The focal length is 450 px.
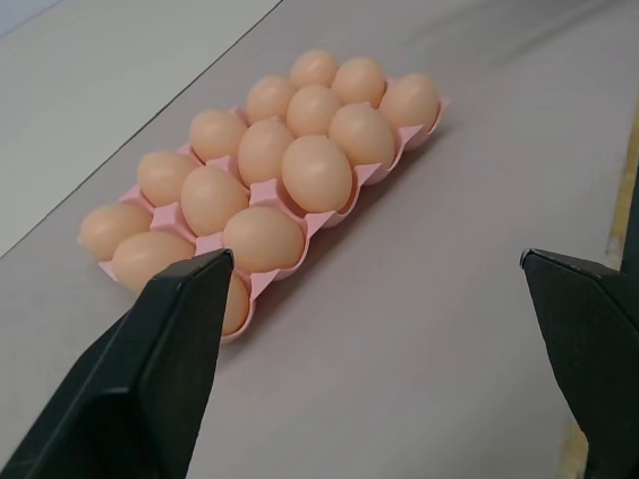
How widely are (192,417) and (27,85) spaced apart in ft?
1.851

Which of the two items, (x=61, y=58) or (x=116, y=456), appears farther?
(x=61, y=58)

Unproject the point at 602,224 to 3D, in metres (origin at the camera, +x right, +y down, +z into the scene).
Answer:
(0.159, -0.008, 0.243)

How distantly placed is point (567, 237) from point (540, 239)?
14 mm

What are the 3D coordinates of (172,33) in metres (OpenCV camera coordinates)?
(-0.166, -0.234, 0.509)

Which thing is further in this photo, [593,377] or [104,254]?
[104,254]

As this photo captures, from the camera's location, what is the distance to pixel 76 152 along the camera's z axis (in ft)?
1.303

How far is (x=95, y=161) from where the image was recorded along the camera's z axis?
38.2cm

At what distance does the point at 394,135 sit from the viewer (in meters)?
0.284

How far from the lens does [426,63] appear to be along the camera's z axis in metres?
0.368

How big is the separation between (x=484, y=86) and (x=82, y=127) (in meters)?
0.357

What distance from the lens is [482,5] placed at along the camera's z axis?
41.1cm

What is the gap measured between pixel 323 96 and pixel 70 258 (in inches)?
8.11

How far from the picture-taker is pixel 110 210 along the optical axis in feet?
0.897

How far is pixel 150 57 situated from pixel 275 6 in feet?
0.490

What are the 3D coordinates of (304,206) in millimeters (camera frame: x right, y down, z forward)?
(-8, -18, 251)

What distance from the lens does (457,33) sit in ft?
1.276

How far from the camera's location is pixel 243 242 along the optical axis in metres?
0.235

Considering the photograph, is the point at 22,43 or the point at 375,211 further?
the point at 22,43

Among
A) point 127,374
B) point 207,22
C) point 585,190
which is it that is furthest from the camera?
point 207,22

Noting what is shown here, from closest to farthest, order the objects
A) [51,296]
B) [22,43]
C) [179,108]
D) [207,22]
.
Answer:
[51,296], [179,108], [207,22], [22,43]

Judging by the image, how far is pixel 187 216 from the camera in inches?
10.31

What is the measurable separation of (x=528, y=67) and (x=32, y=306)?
39.3 centimetres
